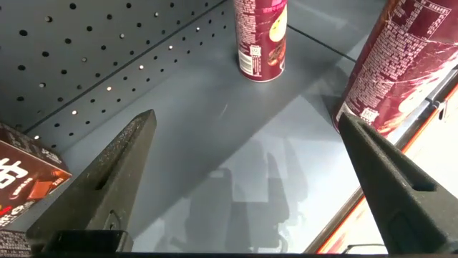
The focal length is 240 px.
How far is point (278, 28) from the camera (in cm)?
25.9
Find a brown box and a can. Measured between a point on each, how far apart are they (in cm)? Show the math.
Brown box: at (33, 173), depth: about 24.4 cm
Can: at (261, 14), depth: about 24.2 cm
Gap across the image: about 28.9 cm
Depth gap = 24.4 - 24.2 = 0.2 cm
Total distance = sqrt(gap across the image^2 + depth gap^2) = sqrt(28.9^2 + 0.2^2) = 28.9 cm
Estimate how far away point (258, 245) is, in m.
0.224
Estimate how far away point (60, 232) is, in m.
0.063
